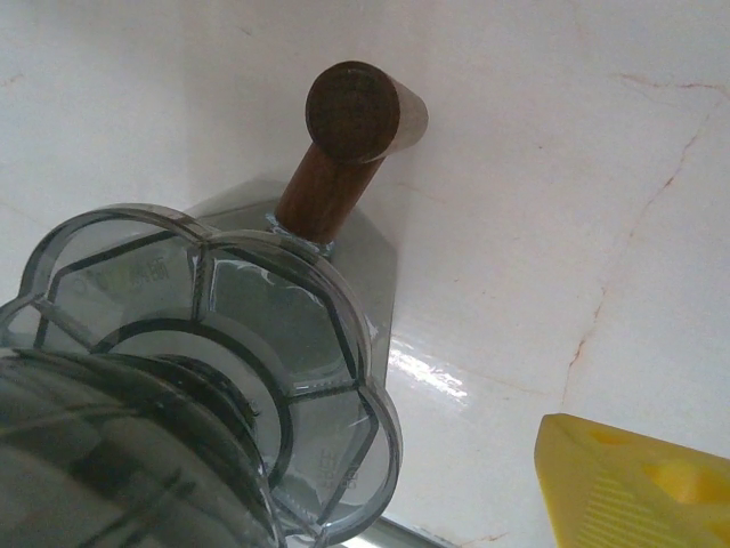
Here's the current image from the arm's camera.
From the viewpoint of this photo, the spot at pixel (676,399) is 19.4cm away.
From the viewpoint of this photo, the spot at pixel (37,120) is 18.6cm away.
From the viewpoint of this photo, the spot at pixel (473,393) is 20.2cm away.
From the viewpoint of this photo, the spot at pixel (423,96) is 17.1cm away.
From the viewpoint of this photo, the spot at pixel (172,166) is 18.6cm away.
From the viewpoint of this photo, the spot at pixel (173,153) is 18.5cm away.
